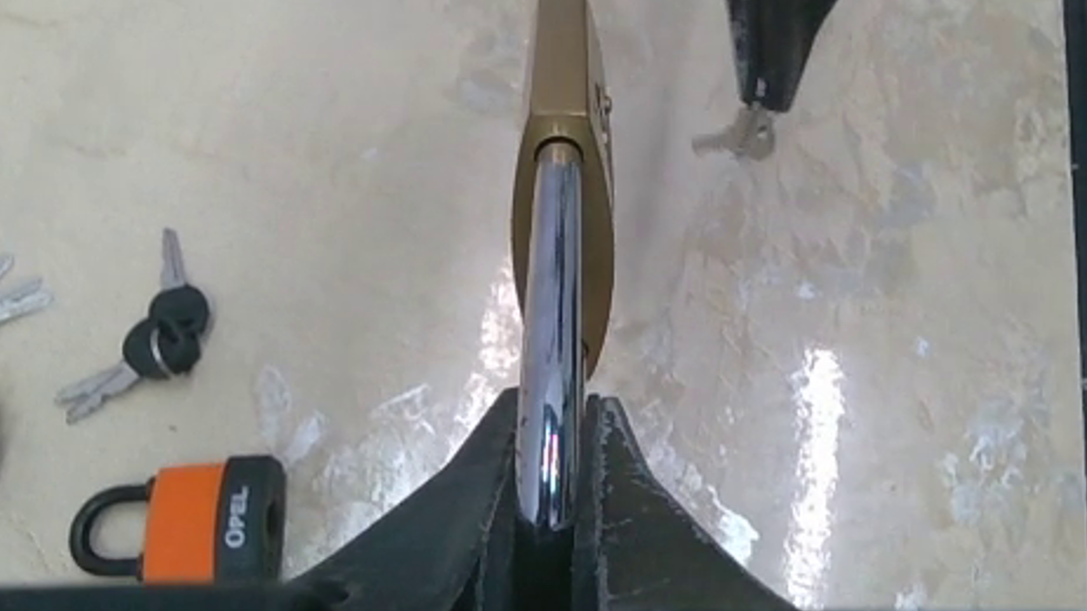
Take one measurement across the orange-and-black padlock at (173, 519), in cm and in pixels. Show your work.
Real size ≈ 7.3 cm
Endpoints: (76, 519), (283, 519)
Size in pixels = 283 - 76 = 207 px
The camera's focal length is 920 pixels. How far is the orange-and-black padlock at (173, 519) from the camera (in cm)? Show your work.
Distance from the camera = focal length * real size / size in pixels = 920 * 7.3 / 207 = 32.4 cm
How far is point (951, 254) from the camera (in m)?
0.412
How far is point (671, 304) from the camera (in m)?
0.390
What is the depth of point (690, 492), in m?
0.356
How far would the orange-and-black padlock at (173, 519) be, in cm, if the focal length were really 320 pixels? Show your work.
Distance from the camera = focal length * real size / size in pixels = 320 * 7.3 / 207 = 11.3 cm
